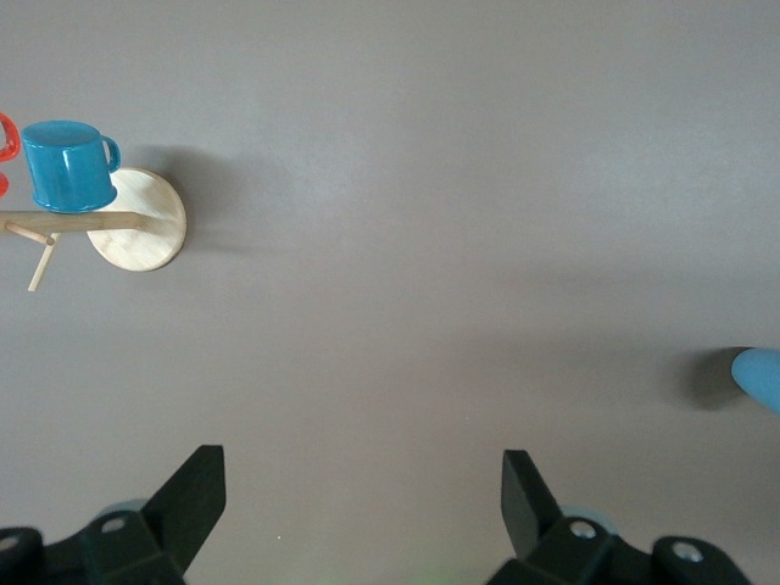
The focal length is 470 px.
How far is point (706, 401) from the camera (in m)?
0.611
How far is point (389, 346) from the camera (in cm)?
62.1
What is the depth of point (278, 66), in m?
0.565
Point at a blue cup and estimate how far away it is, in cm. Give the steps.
Pixel: (68, 165)
Edges: (71, 121), (71, 212)
Apparent size = 212 - 121 = 91 px
True size ≈ 9.1 cm
Distance = focal length × true size / apparent size = 470 × 9.1 / 91 = 47.0 cm
